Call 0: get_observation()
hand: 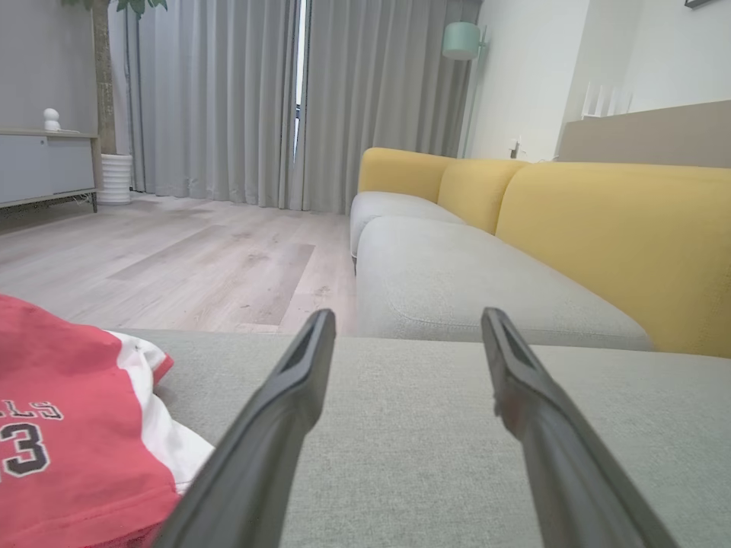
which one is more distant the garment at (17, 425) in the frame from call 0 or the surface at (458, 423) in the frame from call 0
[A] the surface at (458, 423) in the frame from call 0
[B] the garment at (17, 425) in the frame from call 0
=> [A]
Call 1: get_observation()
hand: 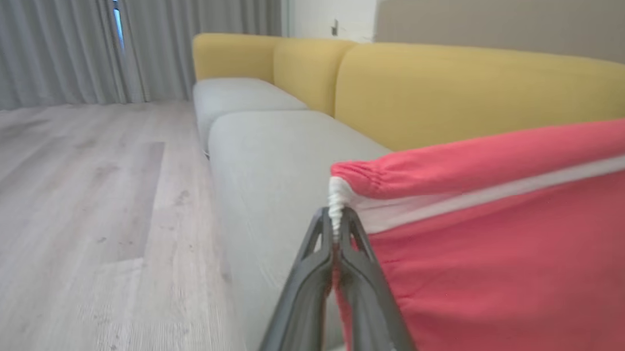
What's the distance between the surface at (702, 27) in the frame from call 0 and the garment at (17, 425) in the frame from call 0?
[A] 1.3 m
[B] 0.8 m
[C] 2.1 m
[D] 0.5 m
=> [C]
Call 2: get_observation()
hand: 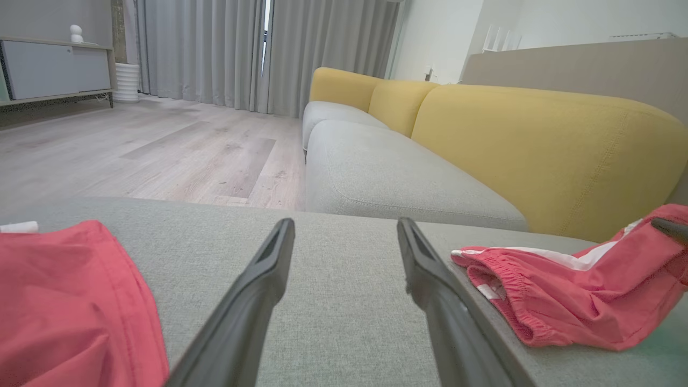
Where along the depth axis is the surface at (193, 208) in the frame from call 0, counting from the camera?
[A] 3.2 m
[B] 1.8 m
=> [A]
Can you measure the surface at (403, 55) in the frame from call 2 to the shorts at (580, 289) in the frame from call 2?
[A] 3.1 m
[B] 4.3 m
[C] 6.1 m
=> [A]
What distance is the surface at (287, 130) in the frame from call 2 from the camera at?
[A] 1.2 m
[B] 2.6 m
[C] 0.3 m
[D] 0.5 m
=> [B]
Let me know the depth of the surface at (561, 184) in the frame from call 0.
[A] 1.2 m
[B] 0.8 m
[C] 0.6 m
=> [A]
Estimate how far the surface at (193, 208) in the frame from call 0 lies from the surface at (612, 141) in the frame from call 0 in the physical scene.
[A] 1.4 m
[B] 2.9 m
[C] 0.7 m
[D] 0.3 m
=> [B]
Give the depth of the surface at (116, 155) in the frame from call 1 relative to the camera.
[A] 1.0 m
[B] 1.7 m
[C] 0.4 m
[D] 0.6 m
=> [B]
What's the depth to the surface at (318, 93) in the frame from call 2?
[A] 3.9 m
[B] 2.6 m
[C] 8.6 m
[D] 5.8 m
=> [B]
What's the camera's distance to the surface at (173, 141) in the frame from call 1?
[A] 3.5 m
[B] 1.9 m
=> [B]
